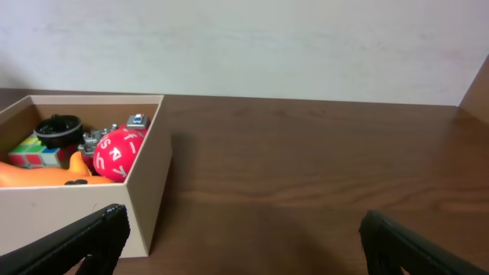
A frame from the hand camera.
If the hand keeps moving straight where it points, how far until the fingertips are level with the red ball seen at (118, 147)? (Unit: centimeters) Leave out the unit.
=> 16.9
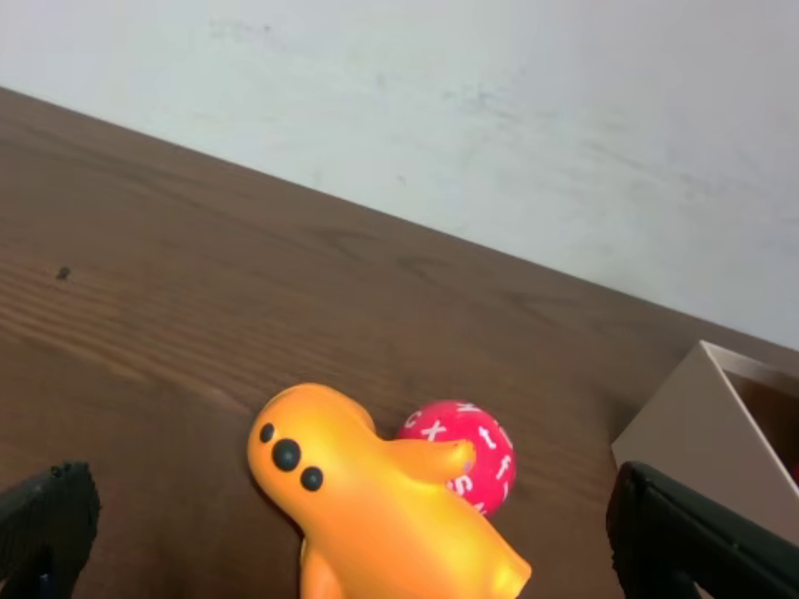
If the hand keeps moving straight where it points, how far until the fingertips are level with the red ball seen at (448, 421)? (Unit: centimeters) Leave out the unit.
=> 15.0
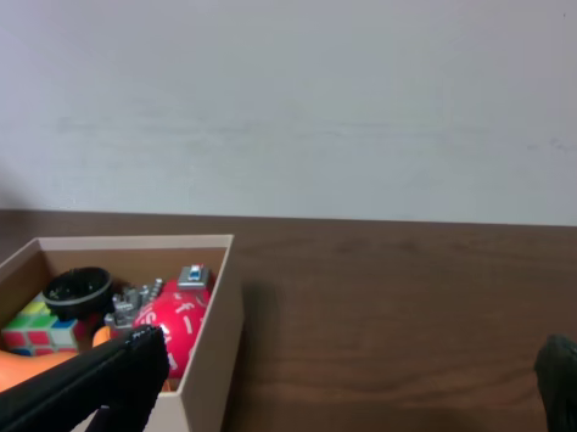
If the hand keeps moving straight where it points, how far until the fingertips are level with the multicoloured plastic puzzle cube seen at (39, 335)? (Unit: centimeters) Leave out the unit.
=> 18.2
